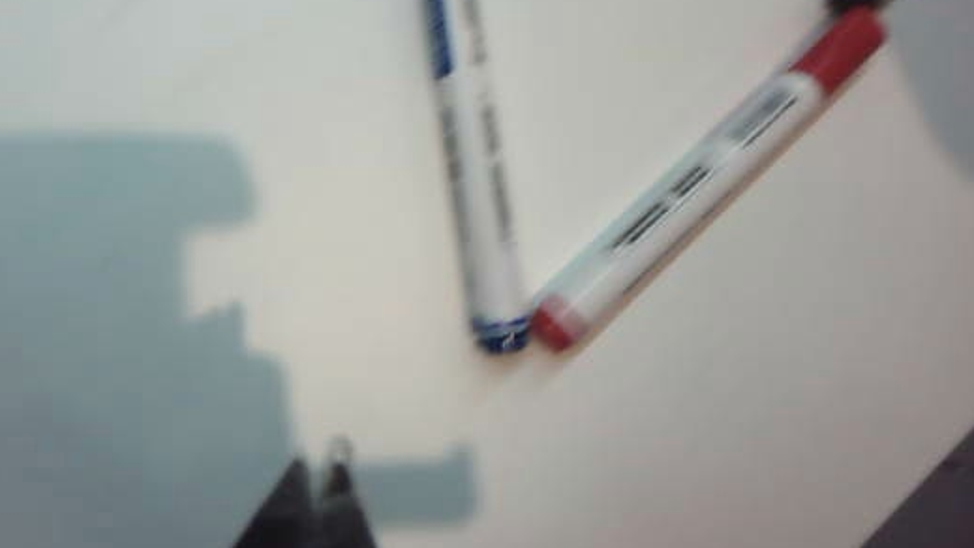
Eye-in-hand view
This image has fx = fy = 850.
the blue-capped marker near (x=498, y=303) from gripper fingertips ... 0.15 m
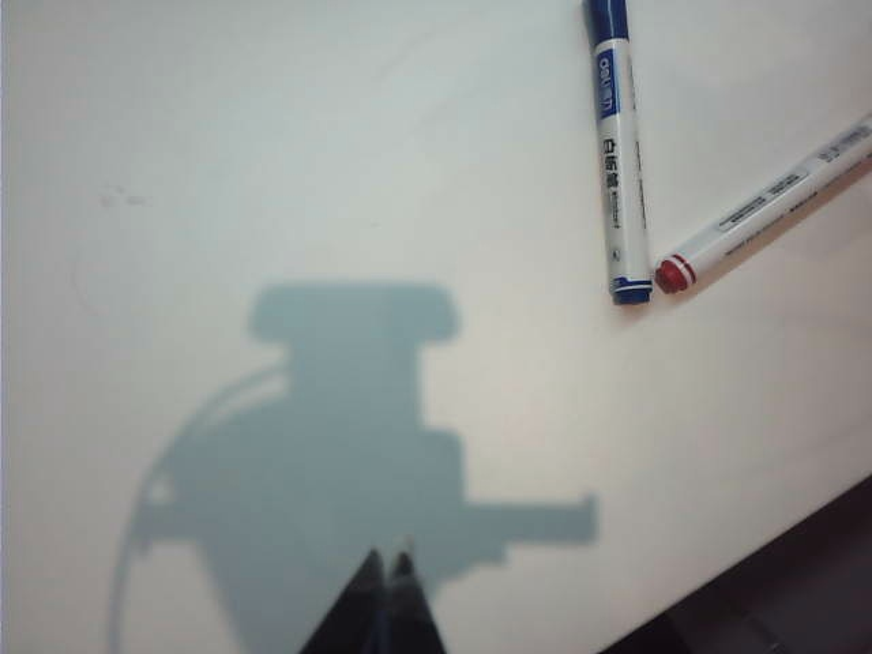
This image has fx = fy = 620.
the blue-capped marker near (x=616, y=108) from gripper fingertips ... 0.23 m
